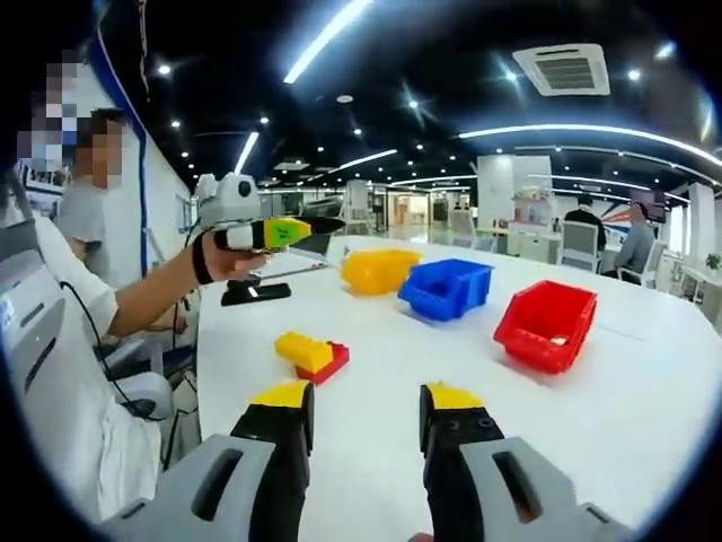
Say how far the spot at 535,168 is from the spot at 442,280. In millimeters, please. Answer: Approximately 4045 millimeters
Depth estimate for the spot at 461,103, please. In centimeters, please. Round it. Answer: Approximately 262 centimeters
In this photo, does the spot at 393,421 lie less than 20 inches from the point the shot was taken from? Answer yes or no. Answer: Yes
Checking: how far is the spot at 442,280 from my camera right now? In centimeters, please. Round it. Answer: Approximately 50 centimeters
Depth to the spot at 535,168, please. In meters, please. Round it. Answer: Approximately 2.97 meters
